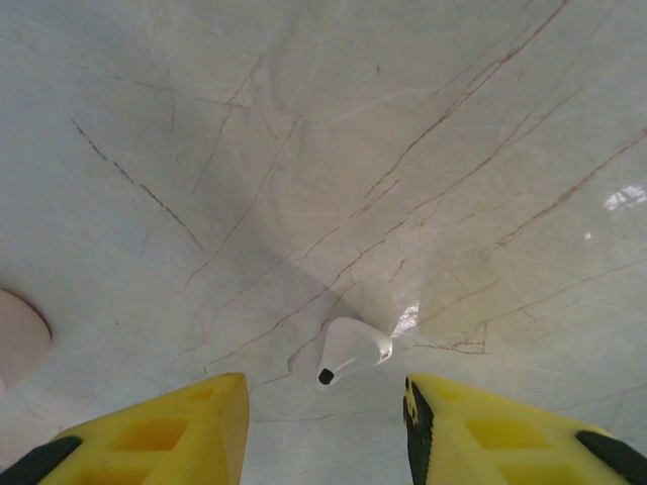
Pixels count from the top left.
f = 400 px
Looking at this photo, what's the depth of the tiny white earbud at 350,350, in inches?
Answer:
3.8
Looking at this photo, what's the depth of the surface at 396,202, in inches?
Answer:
3.3
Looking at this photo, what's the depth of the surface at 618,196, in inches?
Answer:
2.7
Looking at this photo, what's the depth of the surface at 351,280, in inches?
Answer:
3.8
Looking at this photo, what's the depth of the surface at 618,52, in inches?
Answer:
2.3
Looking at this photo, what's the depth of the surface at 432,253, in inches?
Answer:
3.4
